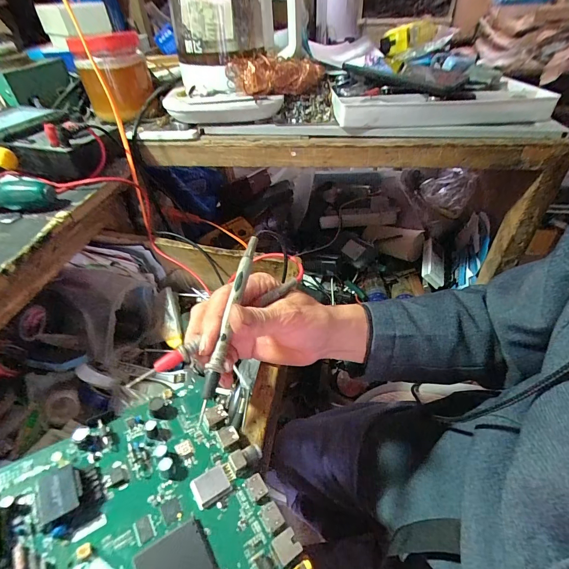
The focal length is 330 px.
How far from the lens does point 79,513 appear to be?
0.703 feet

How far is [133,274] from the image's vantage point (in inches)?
16.77

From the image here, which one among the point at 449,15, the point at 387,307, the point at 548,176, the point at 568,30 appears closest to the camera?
the point at 387,307

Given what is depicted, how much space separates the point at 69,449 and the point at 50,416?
149mm

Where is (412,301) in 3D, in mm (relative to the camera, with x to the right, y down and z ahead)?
(138, 18, 351)

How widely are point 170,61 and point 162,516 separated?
632 mm

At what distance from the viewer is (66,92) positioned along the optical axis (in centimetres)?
52.7

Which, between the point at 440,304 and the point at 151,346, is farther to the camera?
the point at 151,346

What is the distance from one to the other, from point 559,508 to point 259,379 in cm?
22.5

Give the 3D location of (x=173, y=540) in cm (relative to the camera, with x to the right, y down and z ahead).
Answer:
(-7.1, 16.4, 20.9)

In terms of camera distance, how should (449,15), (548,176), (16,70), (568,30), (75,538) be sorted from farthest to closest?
(449,15) → (568,30) → (16,70) → (548,176) → (75,538)

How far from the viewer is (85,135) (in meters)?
0.38

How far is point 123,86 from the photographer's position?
455 mm

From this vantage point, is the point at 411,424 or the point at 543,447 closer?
the point at 543,447

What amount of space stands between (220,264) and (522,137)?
0.41 meters

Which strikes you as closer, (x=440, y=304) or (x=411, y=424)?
(x=440, y=304)

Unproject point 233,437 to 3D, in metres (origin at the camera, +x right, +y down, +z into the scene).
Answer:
(-0.041, 0.122, 0.259)

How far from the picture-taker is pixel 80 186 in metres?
0.38

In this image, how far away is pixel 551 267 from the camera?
0.27 metres

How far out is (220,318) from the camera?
0.24 meters

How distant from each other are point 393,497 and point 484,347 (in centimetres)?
19.1

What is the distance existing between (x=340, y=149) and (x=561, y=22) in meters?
2.37

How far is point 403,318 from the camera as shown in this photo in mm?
327
